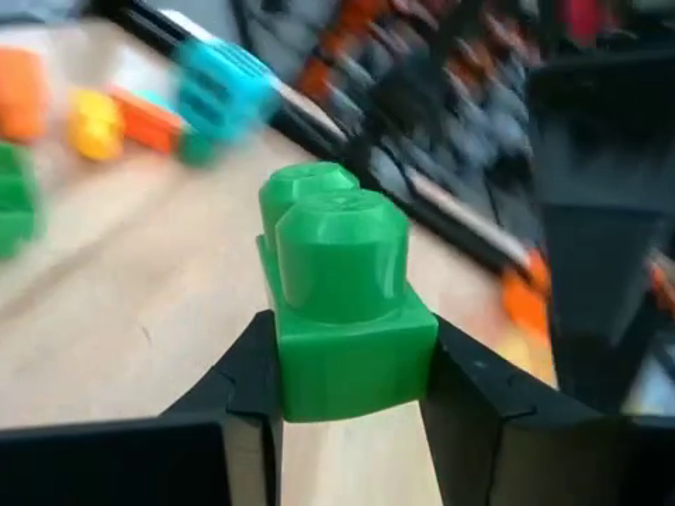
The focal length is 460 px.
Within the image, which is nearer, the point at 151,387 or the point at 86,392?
the point at 86,392

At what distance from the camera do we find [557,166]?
0.460 ft

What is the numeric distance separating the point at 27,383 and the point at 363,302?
20.7 centimetres

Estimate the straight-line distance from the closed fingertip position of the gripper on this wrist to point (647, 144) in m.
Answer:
0.099

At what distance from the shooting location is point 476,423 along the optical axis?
0.237 feet

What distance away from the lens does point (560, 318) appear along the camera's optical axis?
0.408 ft

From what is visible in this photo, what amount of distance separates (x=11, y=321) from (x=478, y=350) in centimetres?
24.5

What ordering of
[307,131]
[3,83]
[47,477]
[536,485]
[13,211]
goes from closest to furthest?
1. [47,477]
2. [536,485]
3. [13,211]
4. [3,83]
5. [307,131]

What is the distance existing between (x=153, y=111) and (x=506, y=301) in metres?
0.445

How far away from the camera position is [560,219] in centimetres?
13.3

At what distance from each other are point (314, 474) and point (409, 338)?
0.214 metres

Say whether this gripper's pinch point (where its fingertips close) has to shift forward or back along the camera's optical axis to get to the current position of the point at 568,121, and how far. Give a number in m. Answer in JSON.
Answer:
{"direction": "forward", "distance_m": 0.027}

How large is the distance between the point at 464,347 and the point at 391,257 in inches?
0.85

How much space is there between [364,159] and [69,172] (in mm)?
357

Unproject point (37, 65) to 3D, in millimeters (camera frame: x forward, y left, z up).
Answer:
(304, 212, 133)

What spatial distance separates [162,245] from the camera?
330 millimetres

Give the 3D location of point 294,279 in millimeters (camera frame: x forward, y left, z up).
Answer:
(89, 9, -5)

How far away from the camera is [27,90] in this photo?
0.296 metres

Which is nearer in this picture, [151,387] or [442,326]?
[442,326]

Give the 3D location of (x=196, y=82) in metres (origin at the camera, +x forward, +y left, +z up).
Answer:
(0.433, 0.138, 0.166)

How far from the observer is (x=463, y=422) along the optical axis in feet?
0.251

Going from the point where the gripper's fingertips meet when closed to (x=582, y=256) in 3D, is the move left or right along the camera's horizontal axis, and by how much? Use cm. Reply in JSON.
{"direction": "right", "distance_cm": 6.4}

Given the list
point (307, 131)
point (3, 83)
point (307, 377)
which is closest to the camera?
point (307, 377)

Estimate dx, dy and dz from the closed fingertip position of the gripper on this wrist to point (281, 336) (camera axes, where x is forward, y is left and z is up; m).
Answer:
(-0.025, 0.013, 0.003)

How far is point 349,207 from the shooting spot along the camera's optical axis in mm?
88

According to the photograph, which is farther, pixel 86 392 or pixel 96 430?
pixel 86 392

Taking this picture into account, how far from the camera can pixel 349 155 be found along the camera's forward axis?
1.943ft
